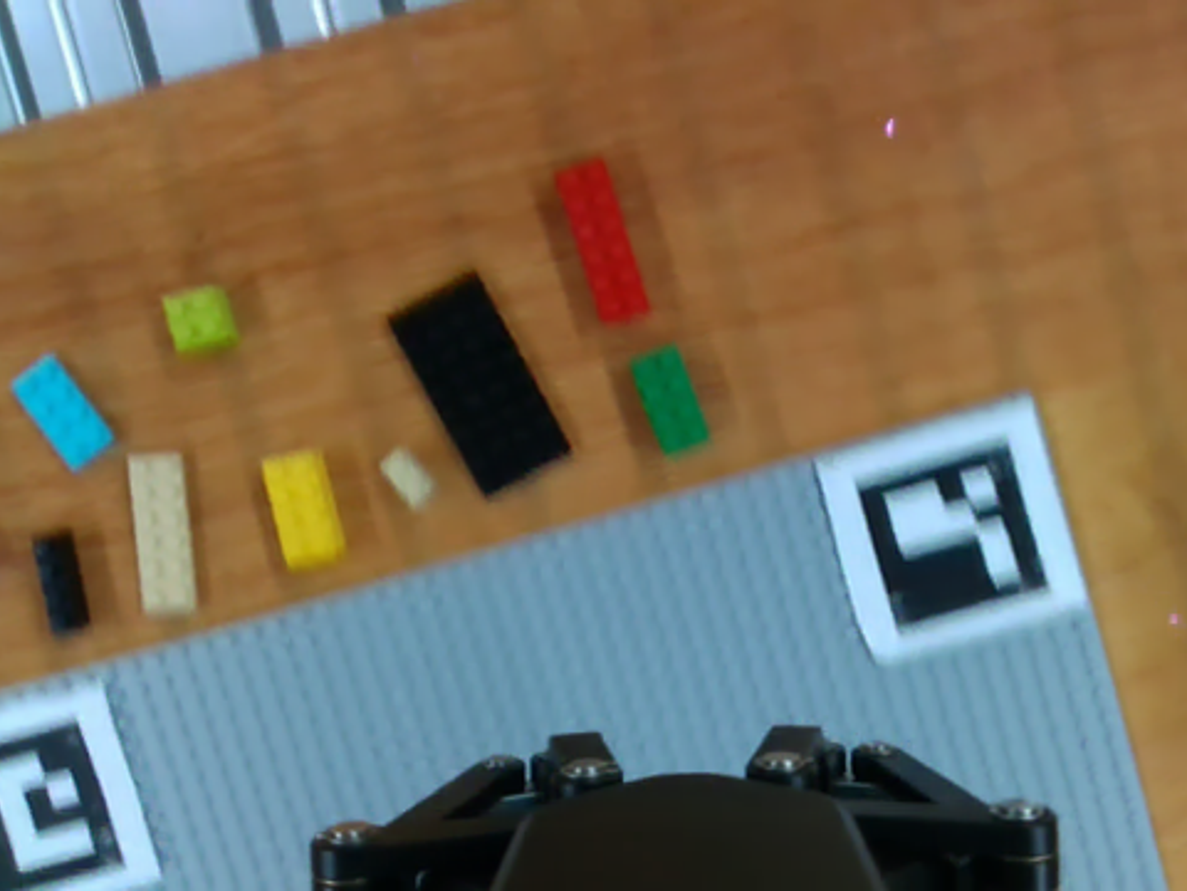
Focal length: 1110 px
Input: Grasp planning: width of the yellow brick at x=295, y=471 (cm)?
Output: approximately 1.8 centimetres
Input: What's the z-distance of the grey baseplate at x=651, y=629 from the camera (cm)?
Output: approximately 35.8 centimetres
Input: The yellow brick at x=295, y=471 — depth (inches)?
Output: approximately 13.6 inches
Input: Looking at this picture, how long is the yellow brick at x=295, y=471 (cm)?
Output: approximately 3.5 centimetres
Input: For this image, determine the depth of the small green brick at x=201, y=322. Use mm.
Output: approximately 342 millimetres
